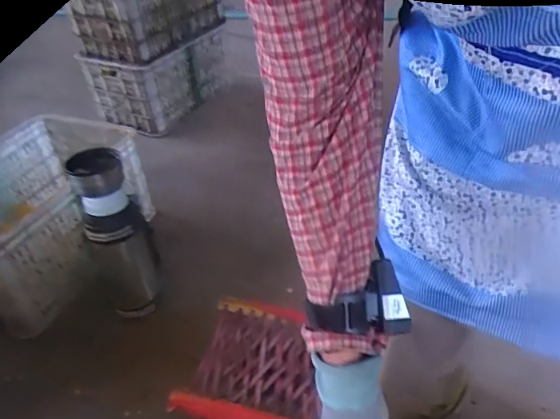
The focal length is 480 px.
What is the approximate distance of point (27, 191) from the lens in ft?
4.13

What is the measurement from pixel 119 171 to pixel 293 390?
50.7 centimetres

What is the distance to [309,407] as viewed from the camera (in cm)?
68.9

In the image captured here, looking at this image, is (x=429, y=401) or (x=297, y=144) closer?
(x=297, y=144)

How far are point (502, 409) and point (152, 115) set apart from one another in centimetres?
128.4

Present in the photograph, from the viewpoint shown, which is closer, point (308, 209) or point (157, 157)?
point (308, 209)

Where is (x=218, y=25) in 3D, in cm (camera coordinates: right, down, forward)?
(-22.3, -66.3, 171.7)

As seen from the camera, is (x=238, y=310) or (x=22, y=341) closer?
(x=238, y=310)

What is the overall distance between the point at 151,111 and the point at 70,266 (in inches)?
26.03

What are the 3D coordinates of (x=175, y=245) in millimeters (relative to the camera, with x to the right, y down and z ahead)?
(-342, 117, 1567)

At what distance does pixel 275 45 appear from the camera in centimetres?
32.3

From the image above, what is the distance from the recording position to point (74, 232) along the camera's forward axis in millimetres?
1112

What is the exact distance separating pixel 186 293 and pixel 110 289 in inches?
13.70

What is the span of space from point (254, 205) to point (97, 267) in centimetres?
87.9

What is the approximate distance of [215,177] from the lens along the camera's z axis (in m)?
1.84

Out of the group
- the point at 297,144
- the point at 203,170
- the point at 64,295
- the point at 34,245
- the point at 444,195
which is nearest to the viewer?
the point at 297,144

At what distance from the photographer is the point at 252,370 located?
29.34 inches

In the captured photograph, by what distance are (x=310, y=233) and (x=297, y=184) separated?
42 mm

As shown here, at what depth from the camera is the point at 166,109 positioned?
1602 mm

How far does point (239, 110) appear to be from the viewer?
6.193 ft

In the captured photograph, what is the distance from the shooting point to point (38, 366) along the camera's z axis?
39.98 inches

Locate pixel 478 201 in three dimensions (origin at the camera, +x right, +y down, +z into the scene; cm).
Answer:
(21.0, -0.9, 50.6)

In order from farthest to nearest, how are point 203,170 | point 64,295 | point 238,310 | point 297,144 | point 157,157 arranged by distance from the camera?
1. point 203,170
2. point 157,157
3. point 64,295
4. point 238,310
5. point 297,144
